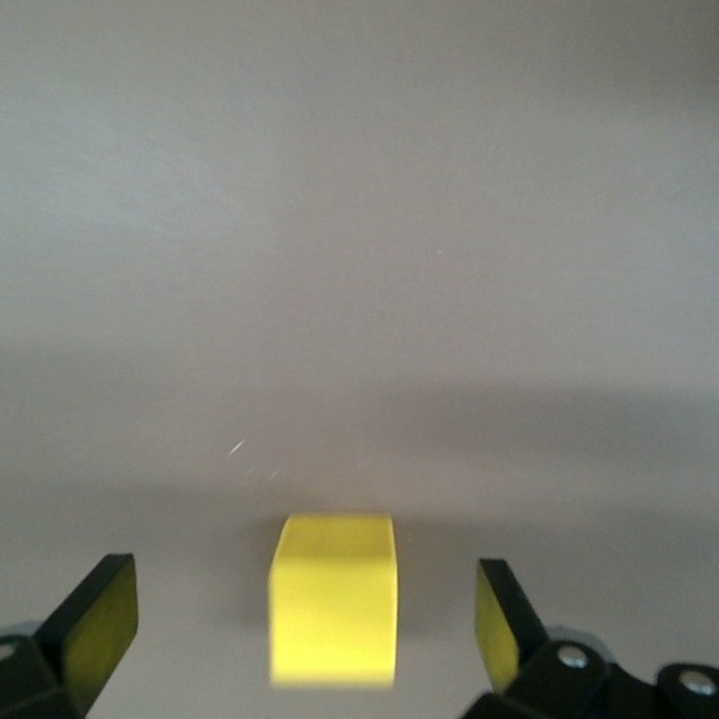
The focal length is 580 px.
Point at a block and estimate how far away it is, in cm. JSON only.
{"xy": [334, 577], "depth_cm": 22.2}
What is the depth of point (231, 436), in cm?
26.5
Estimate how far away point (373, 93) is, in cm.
24.4
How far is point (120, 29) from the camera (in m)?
0.242
